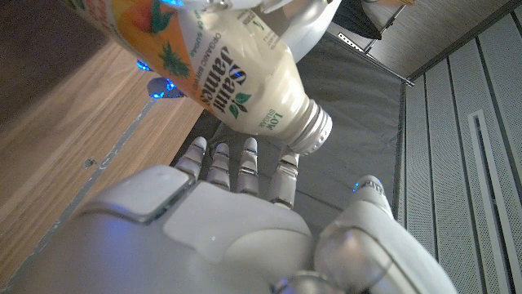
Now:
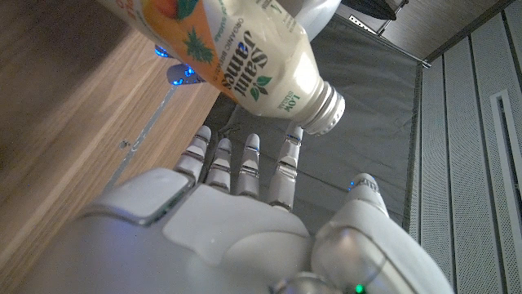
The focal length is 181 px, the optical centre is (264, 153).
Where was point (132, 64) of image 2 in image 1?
[100, 77]
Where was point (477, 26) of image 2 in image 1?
[455, 49]
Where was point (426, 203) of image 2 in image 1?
[411, 217]
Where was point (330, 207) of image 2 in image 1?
[318, 223]
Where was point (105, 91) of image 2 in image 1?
[64, 106]
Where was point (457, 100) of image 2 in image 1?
[439, 117]
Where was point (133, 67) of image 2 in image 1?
[101, 79]
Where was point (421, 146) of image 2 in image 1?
[406, 160]
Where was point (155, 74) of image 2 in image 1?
[129, 87]
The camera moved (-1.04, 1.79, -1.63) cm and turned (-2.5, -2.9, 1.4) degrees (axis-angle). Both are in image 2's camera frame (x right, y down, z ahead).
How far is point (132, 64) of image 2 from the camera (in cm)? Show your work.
Match in image 1: (100, 77)
Lens distortion: small, but non-square pixels can throw off triangulation
Estimated depth ≈ 22.1 cm
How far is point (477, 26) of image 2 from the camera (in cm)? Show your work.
Match in image 1: (455, 49)
Lens distortion: small, but non-square pixels can throw off triangulation
Estimated depth ≈ 154.1 cm
